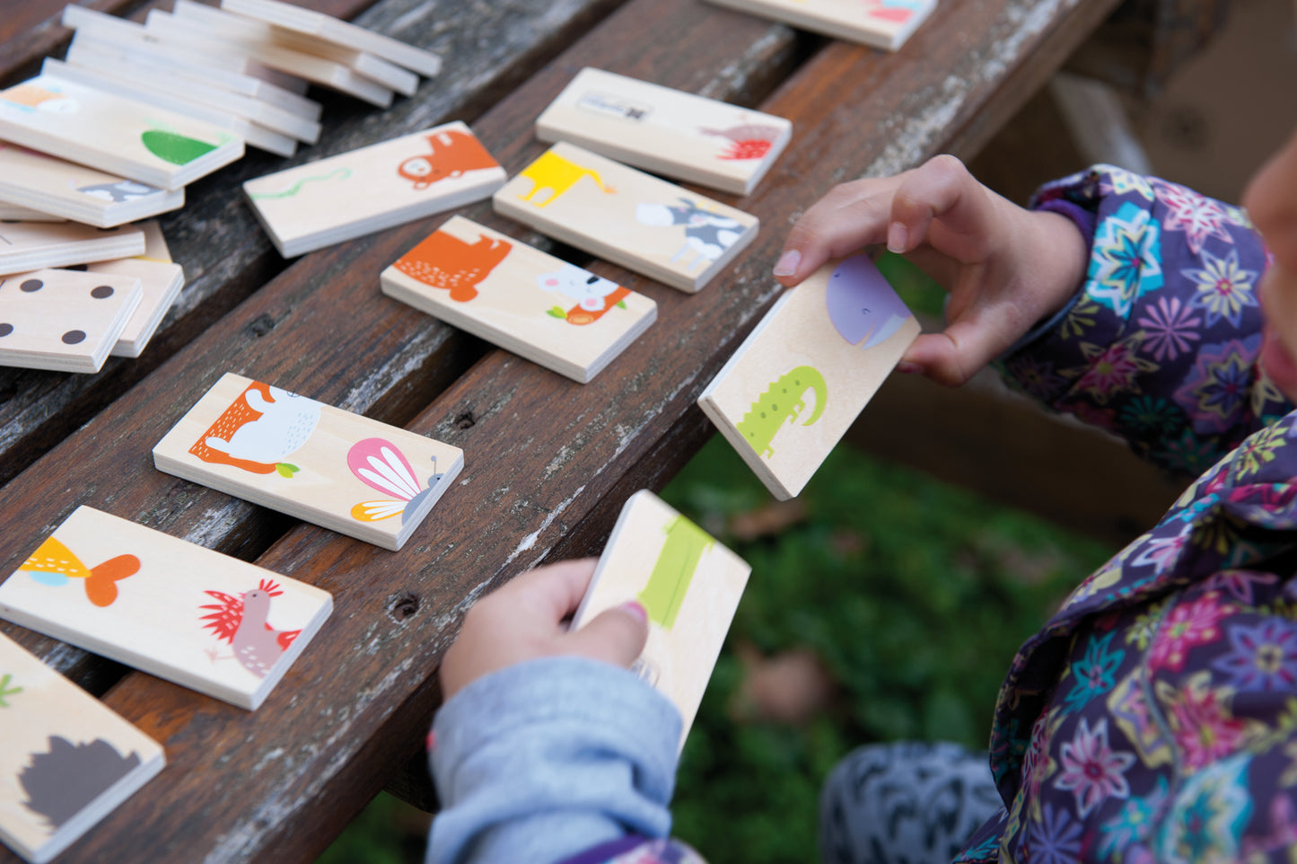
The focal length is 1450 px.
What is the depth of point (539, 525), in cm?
48.4
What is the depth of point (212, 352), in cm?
53.1
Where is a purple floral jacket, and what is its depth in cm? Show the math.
Position in the image: (1185, 592)
Edge pixels: (1143, 861), (1179, 187)
Apparent size = √((1179 − 1143)² + (861 − 187)²) = 675 px
Physical size ≈ 22.0 cm
Distance = focal length × physical size ÷ apparent size = 1450 × 22.0 ÷ 675 = 47.3 cm
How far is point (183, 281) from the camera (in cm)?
55.9
